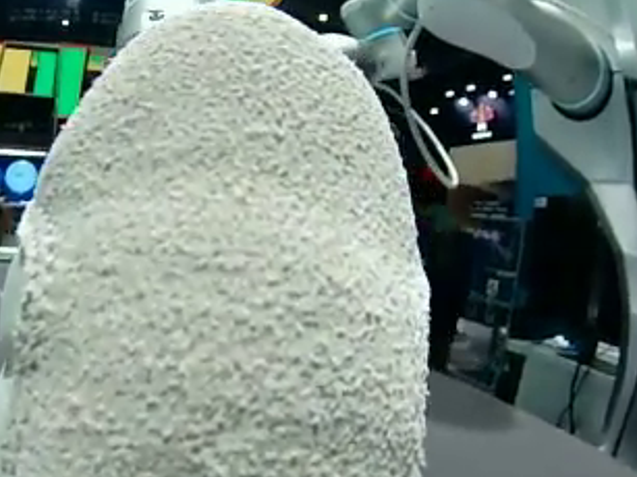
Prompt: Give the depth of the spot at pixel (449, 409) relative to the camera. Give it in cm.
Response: Roughly 32.4 centimetres

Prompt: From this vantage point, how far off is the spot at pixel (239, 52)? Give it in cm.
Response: Roughly 6.2 centimetres

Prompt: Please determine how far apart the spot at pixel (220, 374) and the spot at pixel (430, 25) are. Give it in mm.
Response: Roughly 495 millimetres

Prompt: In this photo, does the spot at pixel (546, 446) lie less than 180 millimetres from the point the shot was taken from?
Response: No

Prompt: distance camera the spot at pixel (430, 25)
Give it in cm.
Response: Roughly 44.4 centimetres

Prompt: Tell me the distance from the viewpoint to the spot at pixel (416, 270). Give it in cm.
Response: Roughly 6.5 centimetres

